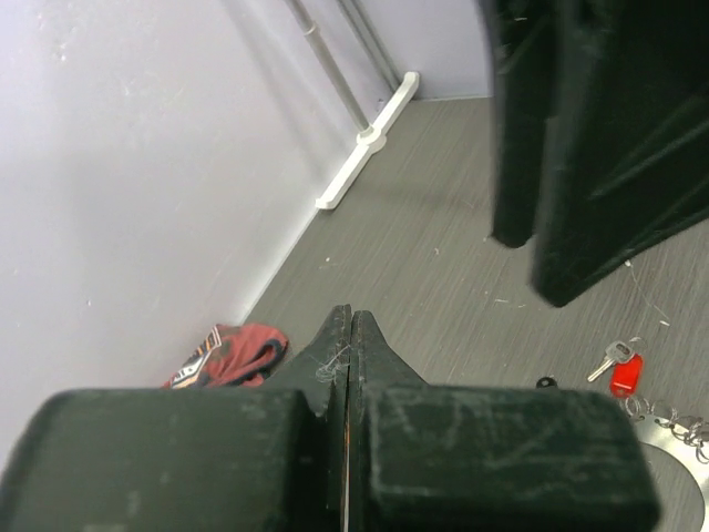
Q1. What is the maximum extent of the red key? Use cm.
A1. 4.0 centimetres

Q2. What depth does the camera see the red key at? Use cm.
A2. 42.4 centimetres

